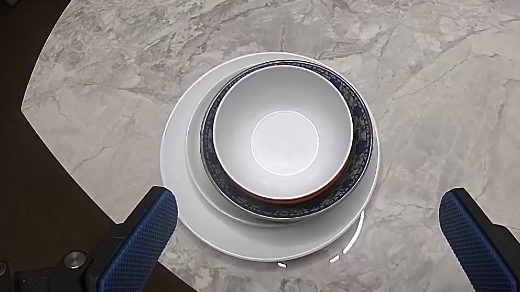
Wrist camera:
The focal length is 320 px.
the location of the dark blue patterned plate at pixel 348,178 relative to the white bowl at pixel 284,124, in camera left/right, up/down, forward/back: 5.3 centimeters right, 4.1 centimeters down and 3.4 centimeters back
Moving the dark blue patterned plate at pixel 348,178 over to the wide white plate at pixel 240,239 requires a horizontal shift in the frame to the left.
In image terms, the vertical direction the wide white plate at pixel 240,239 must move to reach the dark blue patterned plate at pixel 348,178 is up.
